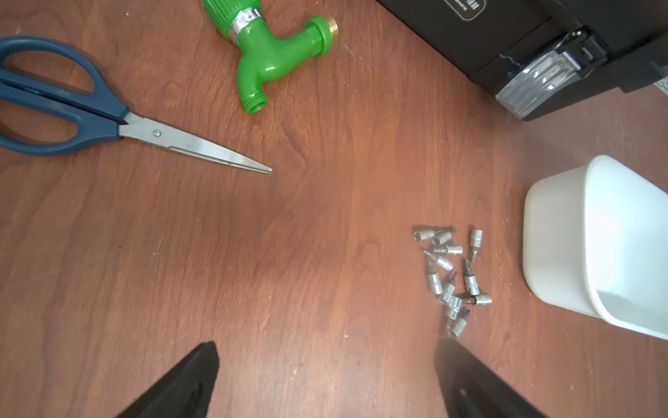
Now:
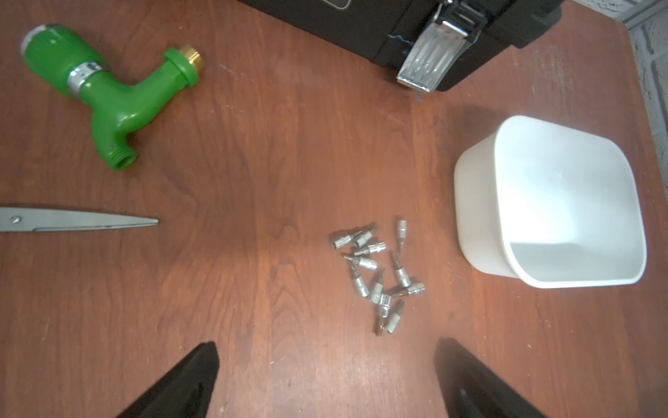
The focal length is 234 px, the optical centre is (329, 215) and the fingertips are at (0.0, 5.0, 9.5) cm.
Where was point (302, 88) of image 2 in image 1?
[408, 84]
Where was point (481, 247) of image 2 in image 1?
[551, 275]
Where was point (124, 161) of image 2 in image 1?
[258, 105]
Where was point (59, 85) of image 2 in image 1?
[226, 22]
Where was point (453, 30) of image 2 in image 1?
[569, 61]
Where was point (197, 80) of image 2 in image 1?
[328, 52]
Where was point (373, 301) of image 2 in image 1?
[444, 301]
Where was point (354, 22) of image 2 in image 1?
[471, 36]
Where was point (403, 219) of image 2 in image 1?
[479, 229]
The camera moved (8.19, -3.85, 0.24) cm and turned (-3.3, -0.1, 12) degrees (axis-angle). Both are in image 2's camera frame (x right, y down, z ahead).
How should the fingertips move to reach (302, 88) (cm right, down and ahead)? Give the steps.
Same point in image 1: (408, 84)
Lens distortion: small
With the camera's turn undone = (408, 84) rotated by (3.3, 0.1, -12) degrees = (380, 51)
Disparity in x = 380 - 302 = 78 px
Pixels from centre = 380 - 329 = 51 px
Depth = (focal length * move right - pixels from centre * move ahead) / disparity = (234 * 8.19 - 51 * 0.24) / 78 = (1916.46 - 12.24) / 78 = 1904.22 / 78 = 24.4 cm
Right of the camera ~ -2.8 cm
Down from the camera ~ -12.3 cm
From the fingertips = (right, down, depth) - fingertips = (-2.8, -12.3, 24.4) - (0.0, 5.0, 9.5) = (-2.8, -17.3, 14.9) cm
Would closing now pinch that exact spot? no
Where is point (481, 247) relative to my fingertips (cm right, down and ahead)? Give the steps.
Same point in image 1: (551, 275)
Lens distortion: small
With the camera's turn undone = (551, 275) rotated by (3.3, 0.1, -12) degrees = (556, 214)
Disparity in x = 556 - 481 = 75 px
Pixels from centre = 556 - 329 = 227 px
Depth = (focal length * move right - pixels from centre * move ahead) / disparity = (234 * 8.19 - 227 * 0.24) / 75 = (1916.46 - 54.48) / 75 = 1861.98 / 75 = 24.8 cm
Right of the camera ~ 16.1 cm
Down from the camera ~ 3.2 cm
From the fingertips = (right, down, depth) - fingertips = (16.1, 3.2, 24.8) - (0.0, 5.0, 9.5) = (16.1, -1.8, 15.3) cm
Would closing now pinch that exact spot? no
